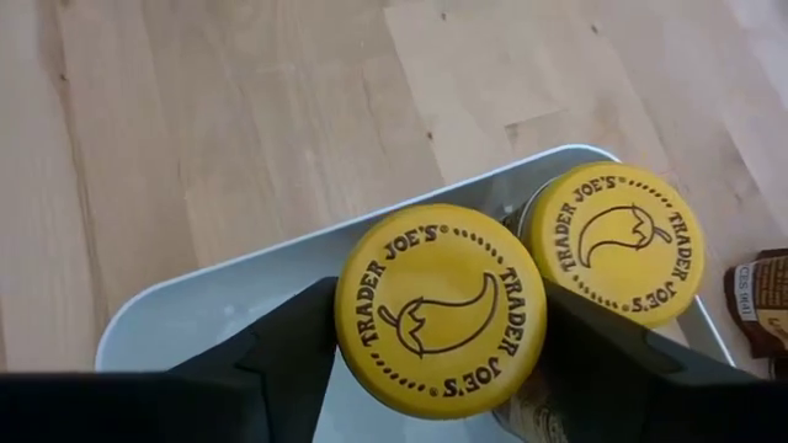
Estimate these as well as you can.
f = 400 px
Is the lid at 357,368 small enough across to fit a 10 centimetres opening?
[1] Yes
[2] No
1
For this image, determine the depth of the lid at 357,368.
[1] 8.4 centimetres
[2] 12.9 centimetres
1
